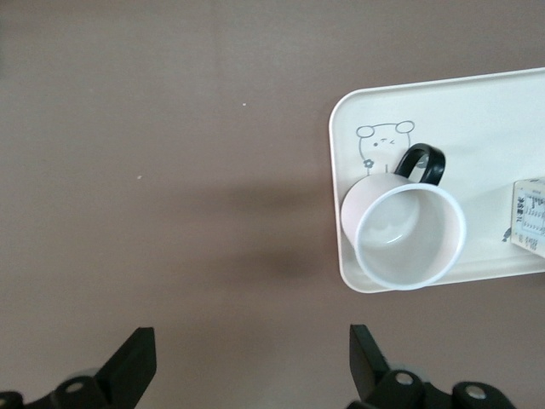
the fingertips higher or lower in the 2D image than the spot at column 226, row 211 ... lower
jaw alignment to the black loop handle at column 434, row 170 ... 14.3 centimeters to the right; 8.3 centimeters up
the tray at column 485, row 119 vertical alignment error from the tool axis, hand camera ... 13.7 centimeters up
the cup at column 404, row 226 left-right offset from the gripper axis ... 15.2 centimeters to the right
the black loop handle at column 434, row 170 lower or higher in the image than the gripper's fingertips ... higher
